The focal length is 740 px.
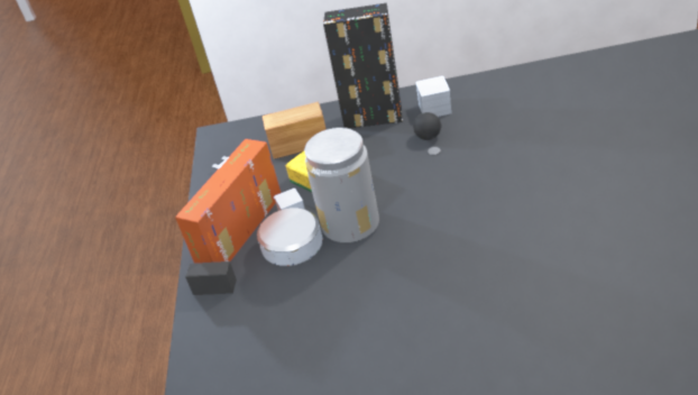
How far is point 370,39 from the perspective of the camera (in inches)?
43.14

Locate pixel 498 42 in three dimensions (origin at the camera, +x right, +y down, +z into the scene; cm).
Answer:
(32.3, -33.6, 160.7)

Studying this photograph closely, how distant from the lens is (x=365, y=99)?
45.80 inches

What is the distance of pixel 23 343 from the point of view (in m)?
1.973

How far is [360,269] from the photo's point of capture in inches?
37.47

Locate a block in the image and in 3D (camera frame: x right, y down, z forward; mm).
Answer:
(293, 128), at (-86, -107, 1142)

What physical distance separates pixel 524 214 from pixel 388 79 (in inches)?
12.16

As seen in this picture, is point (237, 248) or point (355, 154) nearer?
point (355, 154)

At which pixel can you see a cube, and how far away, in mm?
(434, 97), 1162 mm

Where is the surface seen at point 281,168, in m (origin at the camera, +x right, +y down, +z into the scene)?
(-0.106, -0.045, 1.148)

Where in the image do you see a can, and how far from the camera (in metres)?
[290, 237], 0.969 metres

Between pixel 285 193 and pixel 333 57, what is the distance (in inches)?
9.01

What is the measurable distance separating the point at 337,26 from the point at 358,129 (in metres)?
0.184

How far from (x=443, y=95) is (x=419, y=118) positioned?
7.2 centimetres

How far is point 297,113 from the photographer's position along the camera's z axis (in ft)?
3.774

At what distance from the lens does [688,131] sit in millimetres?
1057

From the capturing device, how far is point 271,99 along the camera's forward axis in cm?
164.1

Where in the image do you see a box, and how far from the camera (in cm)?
(230,204), 98.0 cm

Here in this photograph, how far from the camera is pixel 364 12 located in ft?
3.562
